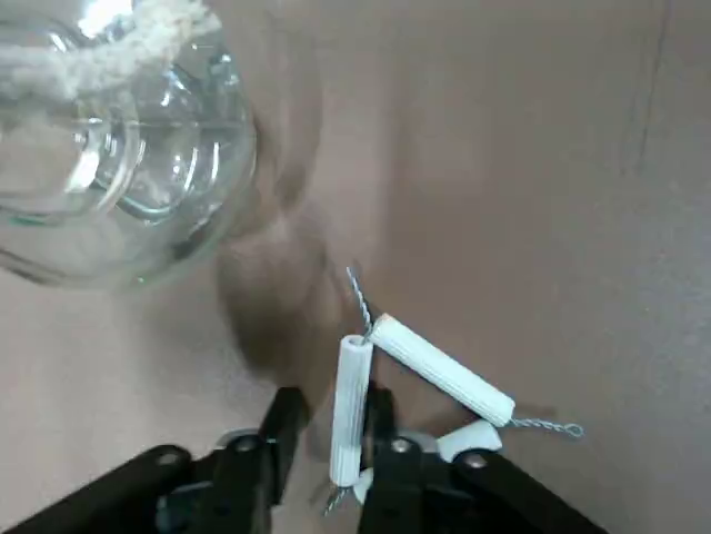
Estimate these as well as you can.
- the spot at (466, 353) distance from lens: 15 centimeters.
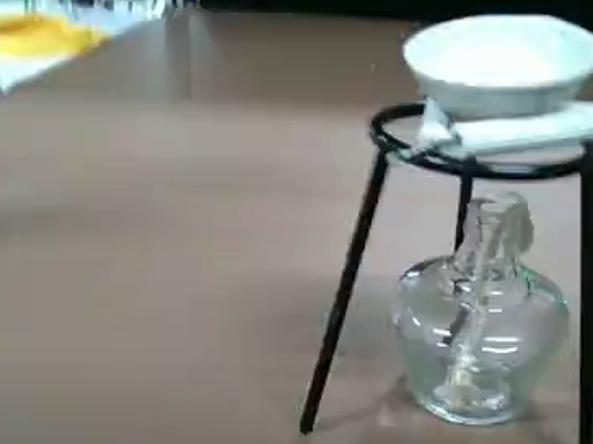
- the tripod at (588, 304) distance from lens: 23 centimeters.
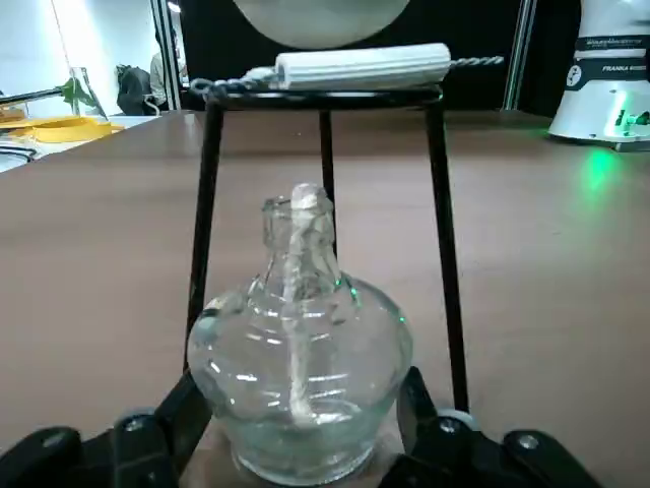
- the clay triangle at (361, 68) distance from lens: 12 centimeters.
